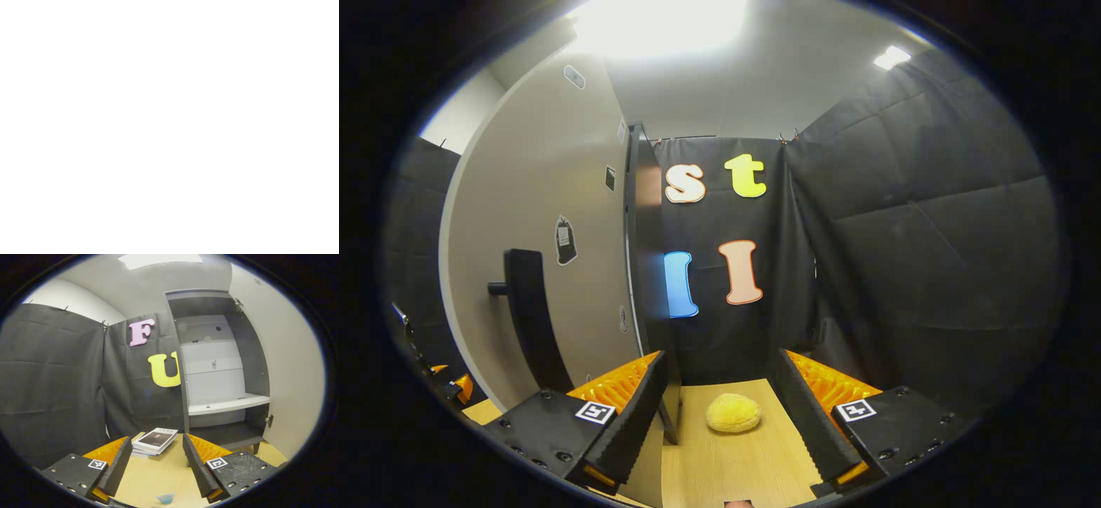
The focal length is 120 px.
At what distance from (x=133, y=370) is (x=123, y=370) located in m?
0.115

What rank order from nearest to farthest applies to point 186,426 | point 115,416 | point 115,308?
point 186,426, point 115,416, point 115,308

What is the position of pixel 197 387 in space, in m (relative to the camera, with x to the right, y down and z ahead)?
(0.171, 0.044, 0.662)

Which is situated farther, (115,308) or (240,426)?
(115,308)

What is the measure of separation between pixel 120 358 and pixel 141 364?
0.819ft

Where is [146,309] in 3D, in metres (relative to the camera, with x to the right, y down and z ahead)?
(-0.435, -1.726, 1.924)

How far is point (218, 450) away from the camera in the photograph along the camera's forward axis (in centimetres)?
8.7

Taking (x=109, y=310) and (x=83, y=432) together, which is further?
(x=109, y=310)

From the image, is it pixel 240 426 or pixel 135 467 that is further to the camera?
pixel 240 426

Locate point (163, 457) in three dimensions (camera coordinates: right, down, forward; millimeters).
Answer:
(-19, 504, 517)

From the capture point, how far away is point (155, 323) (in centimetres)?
101.3

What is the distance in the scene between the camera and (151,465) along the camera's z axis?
43.5 cm

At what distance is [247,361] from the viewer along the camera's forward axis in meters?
0.534

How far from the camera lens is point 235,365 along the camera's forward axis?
0.633 m

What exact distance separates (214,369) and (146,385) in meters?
0.584

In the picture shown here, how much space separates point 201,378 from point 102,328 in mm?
1310

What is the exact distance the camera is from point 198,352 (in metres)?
0.673

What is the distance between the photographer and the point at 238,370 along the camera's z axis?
62.8 centimetres

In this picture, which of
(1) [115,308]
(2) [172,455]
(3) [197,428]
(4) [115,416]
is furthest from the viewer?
(1) [115,308]

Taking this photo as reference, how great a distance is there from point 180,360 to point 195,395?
34.9 centimetres

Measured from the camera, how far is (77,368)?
0.792m

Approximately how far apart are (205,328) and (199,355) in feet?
0.773

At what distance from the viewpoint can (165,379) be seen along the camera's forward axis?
93.1 centimetres
